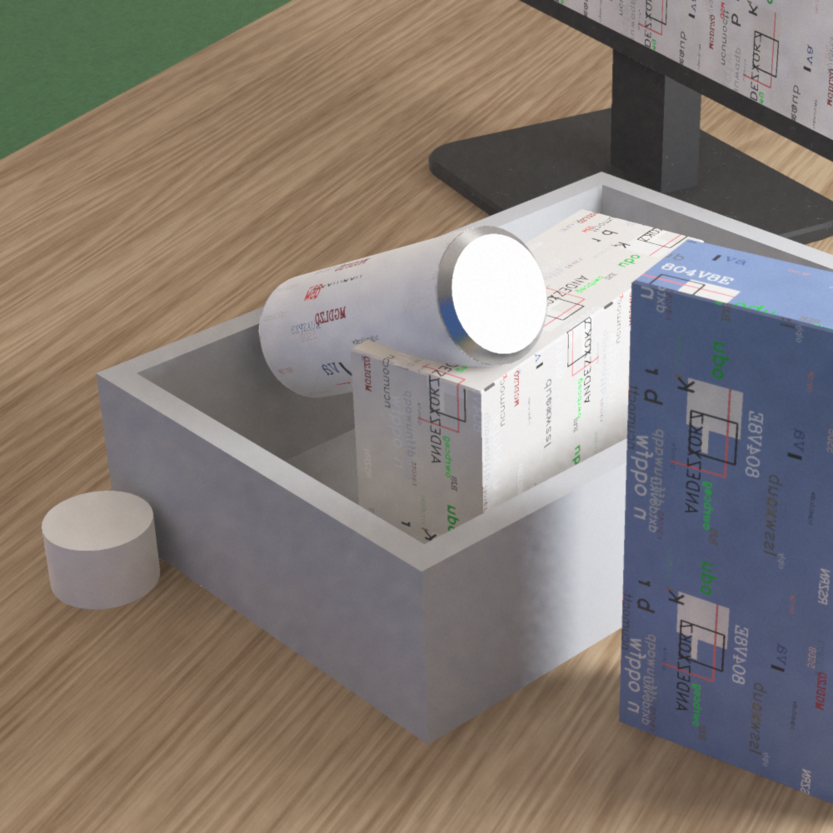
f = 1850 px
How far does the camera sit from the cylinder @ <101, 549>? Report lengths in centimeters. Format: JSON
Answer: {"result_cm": 72.9}
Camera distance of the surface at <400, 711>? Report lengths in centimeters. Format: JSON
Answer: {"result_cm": 66.9}
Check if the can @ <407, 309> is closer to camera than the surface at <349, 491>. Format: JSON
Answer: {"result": true}
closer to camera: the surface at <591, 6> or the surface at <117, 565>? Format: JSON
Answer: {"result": "surface at <117, 565>"}
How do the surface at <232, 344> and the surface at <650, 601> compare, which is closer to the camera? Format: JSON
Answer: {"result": "surface at <650, 601>"}
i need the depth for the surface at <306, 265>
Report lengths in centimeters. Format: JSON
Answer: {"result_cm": 102.0}
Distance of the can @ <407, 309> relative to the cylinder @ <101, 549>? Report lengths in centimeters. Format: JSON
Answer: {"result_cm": 15.6}
